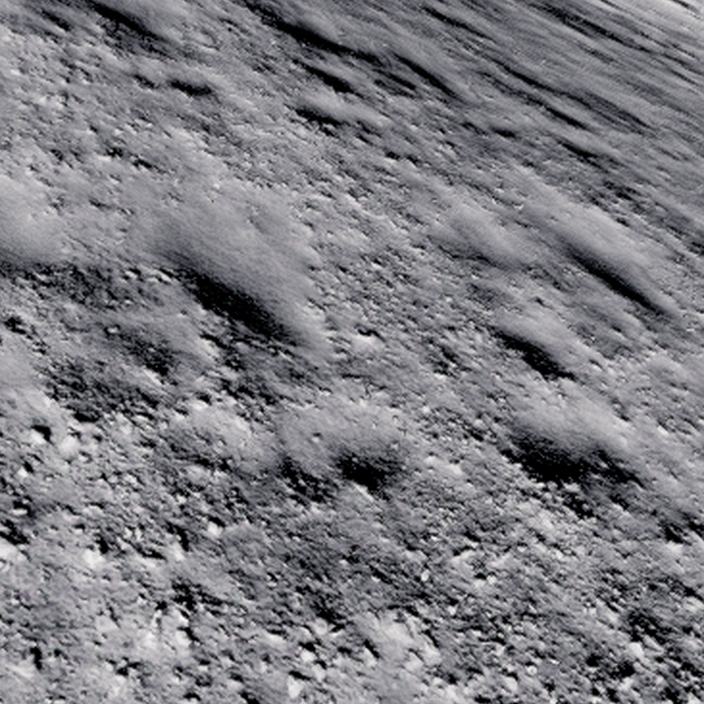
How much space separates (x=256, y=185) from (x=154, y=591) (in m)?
3.33

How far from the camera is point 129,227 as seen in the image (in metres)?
4.04

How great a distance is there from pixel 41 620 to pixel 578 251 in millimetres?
5711

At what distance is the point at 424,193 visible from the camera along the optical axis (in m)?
5.97

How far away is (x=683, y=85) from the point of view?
13513 mm

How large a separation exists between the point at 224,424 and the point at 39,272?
145 centimetres

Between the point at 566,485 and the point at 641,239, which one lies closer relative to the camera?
the point at 566,485

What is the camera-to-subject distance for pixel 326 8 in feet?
28.2

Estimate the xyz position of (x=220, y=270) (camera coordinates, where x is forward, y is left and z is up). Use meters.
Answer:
(4.12, 0.91, 0.57)

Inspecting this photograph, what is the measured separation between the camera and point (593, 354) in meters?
5.21

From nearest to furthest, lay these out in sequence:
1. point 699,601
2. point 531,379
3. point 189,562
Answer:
point 189,562 → point 699,601 → point 531,379

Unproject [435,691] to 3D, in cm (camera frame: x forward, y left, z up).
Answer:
(288, -36, -150)

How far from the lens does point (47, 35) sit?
17.3 ft

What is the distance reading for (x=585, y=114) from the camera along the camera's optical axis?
9.71 meters

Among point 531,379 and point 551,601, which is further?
point 531,379

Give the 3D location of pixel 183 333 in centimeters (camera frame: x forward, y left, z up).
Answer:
(363, 102, 12)

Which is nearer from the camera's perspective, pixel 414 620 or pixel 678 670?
pixel 414 620

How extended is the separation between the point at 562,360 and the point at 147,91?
4246 millimetres

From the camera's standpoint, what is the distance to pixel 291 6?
8.13 meters

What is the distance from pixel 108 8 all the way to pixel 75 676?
628cm

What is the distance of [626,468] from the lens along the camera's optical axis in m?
4.41

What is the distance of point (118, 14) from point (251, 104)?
183cm

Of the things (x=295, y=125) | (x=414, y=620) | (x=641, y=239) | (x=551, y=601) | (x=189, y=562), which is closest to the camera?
(x=189, y=562)
